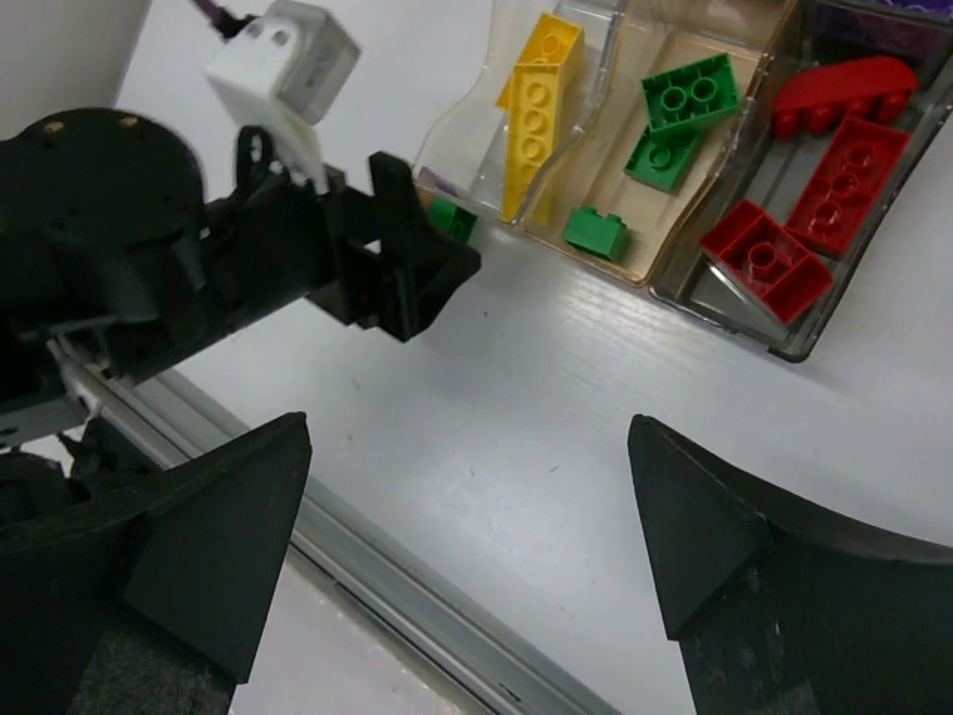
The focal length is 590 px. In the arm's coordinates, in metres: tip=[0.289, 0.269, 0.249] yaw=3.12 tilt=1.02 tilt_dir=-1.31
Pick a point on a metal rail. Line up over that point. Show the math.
Metal rail: at (374, 566)
Spot straight below the gripper: (641, 416)
Error right in the picture: about -0.198 m
Error up in the picture: about -0.113 m
Picture right, in the arm's axes = (cos(yaw), sin(yaw)) = (cos(3.12), sin(3.12)) = (-1.000, 0.022)
Picture up, in the arm's axes = (-sin(yaw), cos(yaw)) = (-0.022, -1.000)
Move = error right * picture right + error up * picture up = -0.198 * (-1.000, 0.022) + (-0.113) * (-0.022, -1.000) = (0.200, 0.109) m
Target = tip + move = (0.289, 0.269) + (0.200, 0.109) = (0.489, 0.378) m
Length of the move = sqrt(0.200^2 + 0.109^2) = 0.228 m
Already lined up (within 0.02 m)? 0.228 >= 0.02, so no
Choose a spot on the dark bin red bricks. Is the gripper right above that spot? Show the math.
Dark bin red bricks: at (767, 253)
Spot straight below the gripper: (641, 416)
Error right in the picture: about 0.073 m
Error up in the picture: about 0.082 m
Picture right, in the arm's axes = (cos(yaw), sin(yaw)) = (cos(3.12), sin(3.12)) = (-1.000, 0.022)
Picture up, in the arm's axes = (-sin(yaw), cos(yaw)) = (-0.022, -1.000)
Move = error right * picture right + error up * picture up = 0.073 * (-1.000, 0.022) + 0.082 * (-0.022, -1.000) = (-0.075, -0.080) m
Target = tip + move = (0.289, 0.269) + (-0.075, -0.080) = (0.214, 0.189) m
Length of the move = sqrt((-0.075)^2 + (-0.080)^2) = 0.110 m
Lined up (within 0.02 m)? 0.110 >= 0.02, so no
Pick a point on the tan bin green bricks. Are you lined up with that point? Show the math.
Tan bin green bricks: at (688, 93)
Spot straight below the gripper: (641, 416)
Error right in the picture: about 0.038 m
Error up in the picture: about 0.178 m
Picture right, in the arm's axes = (cos(yaw), sin(yaw)) = (cos(3.12), sin(3.12)) = (-1.000, 0.022)
Picture up, in the arm's axes = (-sin(yaw), cos(yaw)) = (-0.022, -1.000)
Move = error right * picture right + error up * picture up = 0.038 * (-1.000, 0.022) + 0.178 * (-0.022, -1.000) = (-0.042, -0.177) m
Target = tip + move = (0.289, 0.269) + (-0.042, -0.177) = (0.247, 0.092) m
Length of the move = sqrt((-0.042)^2 + (-0.177)^2) = 0.182 m
Lined up (within 0.02 m)? 0.182 >= 0.02, so no
